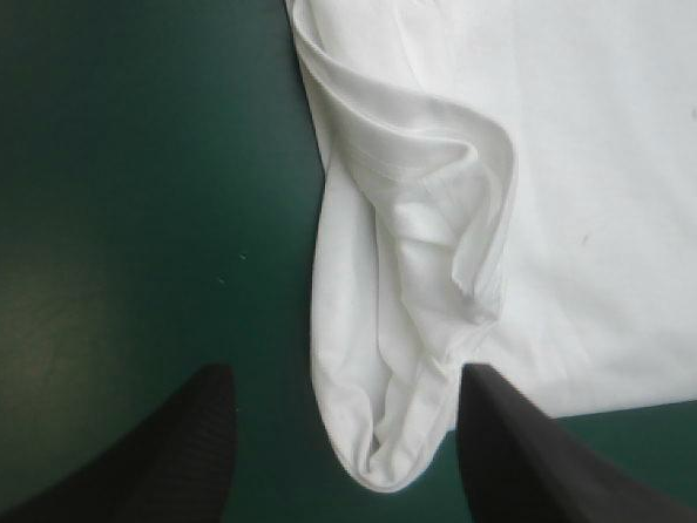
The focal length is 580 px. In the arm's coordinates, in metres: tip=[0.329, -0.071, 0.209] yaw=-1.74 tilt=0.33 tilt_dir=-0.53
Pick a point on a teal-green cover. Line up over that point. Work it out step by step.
Teal-green cover: at (94, 176)
Going straight down, the gripper lands at: (317, 316)
Gap right in the image ~ -0.086 m
Gap up in the image ~ 0.058 m
Image right, in the arm's axes = (cos(yaw), sin(yaw)) = (cos(-1.74), sin(-1.74)) = (-0.168, -0.986)
Image up, in the arm's axes = (-sin(yaw), cos(yaw)) = (0.986, -0.168)
Move = gap right * image right + gap up * image up = -0.086 * (-0.168, -0.986) + 0.058 * (0.986, -0.168) = (0.072, 0.075) m
Goal = tip + move = (0.329, -0.071) + (0.072, 0.075) = (0.401, 0.004) m
Length of the move = sqrt(0.072**2 + 0.075**2) = 0.104 m
Already lined up (within 0.02 m)? 0.104 >= 0.02, so no
